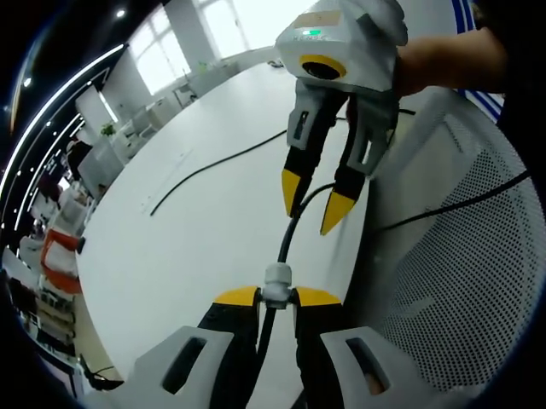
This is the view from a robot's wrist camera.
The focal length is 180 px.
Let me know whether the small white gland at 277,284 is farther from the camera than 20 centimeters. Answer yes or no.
No
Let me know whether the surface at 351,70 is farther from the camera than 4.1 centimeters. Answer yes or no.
Yes
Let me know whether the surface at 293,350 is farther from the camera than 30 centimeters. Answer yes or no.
No
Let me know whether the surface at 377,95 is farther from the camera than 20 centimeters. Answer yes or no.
No
